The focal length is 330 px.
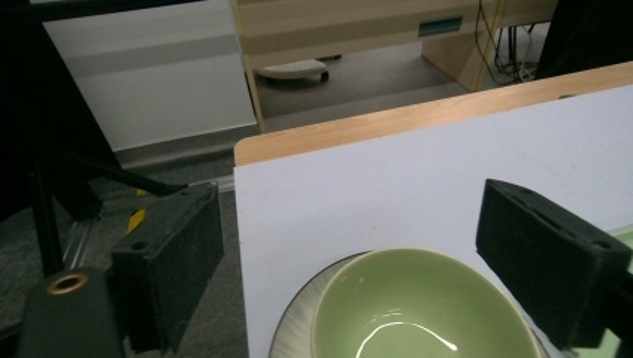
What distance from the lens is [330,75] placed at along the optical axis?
189.9 cm

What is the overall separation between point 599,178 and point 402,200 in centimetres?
22.3

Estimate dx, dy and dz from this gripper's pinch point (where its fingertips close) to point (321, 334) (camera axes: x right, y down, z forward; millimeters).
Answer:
(-7, 88, 85)

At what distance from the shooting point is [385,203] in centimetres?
35.3

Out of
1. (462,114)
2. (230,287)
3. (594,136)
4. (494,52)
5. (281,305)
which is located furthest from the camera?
(494,52)

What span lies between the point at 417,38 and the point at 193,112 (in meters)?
1.012

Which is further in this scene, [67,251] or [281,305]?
[67,251]

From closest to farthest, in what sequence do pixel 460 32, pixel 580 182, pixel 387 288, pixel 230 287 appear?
pixel 387 288
pixel 580 182
pixel 230 287
pixel 460 32

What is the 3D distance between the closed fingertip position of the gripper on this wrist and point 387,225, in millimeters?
228

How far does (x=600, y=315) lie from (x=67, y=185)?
1.341 m

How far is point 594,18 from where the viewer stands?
3.885 ft

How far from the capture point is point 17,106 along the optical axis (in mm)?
794

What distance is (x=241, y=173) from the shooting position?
0.405 meters

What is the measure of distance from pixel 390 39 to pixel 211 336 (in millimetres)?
1297

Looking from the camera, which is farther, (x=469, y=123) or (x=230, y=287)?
(x=230, y=287)

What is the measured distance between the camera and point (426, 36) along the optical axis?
1.416m

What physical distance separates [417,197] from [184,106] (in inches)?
46.94

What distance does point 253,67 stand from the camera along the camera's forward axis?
132.0cm

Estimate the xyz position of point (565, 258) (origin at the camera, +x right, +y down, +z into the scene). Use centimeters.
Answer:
(5.3, 1.7, 6.9)

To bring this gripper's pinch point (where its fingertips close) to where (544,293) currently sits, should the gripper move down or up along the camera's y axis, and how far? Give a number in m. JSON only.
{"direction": "down", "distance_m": 0.019}

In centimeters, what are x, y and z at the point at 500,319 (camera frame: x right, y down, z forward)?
(11.5, 8.8, 20.1)

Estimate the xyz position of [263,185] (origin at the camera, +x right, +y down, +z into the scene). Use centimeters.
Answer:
(-6.4, 0.8, 38.8)

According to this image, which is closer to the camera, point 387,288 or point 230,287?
point 387,288

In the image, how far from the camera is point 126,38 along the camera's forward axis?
1096 millimetres

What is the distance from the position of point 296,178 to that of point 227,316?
0.692 metres

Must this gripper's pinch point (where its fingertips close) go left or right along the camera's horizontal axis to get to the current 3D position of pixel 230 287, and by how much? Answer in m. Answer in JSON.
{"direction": "left", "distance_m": 0.271}

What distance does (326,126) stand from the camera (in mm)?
508
